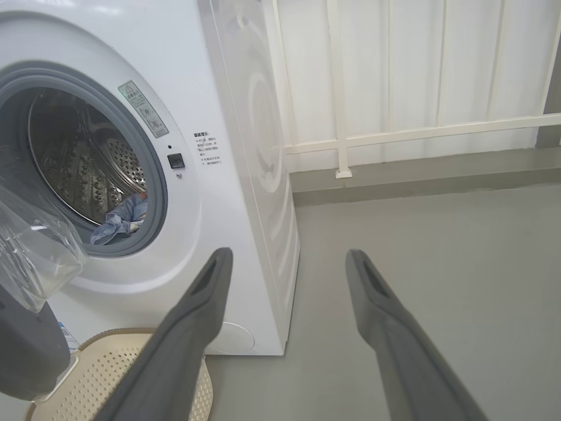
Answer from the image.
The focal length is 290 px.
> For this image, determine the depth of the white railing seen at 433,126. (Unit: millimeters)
It's about 1295 mm away.
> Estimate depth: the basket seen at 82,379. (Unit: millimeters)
Somewhere near 554 mm.
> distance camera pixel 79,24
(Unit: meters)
It's about 0.363 m away.
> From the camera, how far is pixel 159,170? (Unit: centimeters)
Looks like 46.3 cm.
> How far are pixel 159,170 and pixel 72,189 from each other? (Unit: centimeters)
Best guess: 32.6 cm.
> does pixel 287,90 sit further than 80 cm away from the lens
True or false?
True.
